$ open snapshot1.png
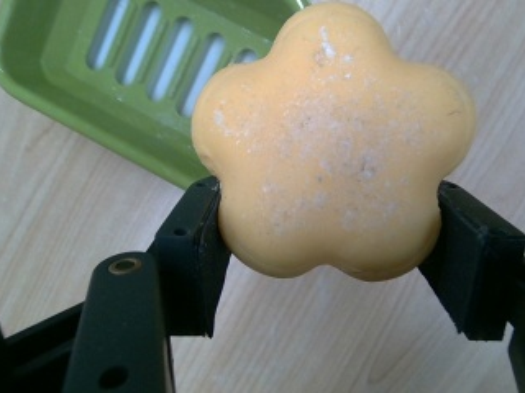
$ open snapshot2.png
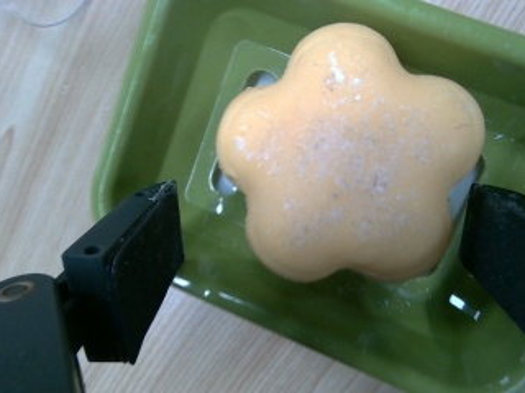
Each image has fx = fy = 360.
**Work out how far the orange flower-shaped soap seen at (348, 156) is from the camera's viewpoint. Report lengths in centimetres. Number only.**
7.4

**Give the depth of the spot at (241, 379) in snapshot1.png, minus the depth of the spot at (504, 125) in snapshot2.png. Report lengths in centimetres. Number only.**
9.7

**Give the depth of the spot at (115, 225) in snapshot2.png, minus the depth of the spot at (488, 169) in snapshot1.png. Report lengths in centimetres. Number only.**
-8.8

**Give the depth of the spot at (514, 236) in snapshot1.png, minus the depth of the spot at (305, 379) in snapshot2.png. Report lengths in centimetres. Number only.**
-6.9

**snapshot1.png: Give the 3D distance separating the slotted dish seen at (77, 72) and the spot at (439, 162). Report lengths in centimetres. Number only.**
17.6

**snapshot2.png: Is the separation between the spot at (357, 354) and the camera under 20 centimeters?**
yes

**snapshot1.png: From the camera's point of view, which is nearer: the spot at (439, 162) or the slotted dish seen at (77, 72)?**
spot at (439, 162)

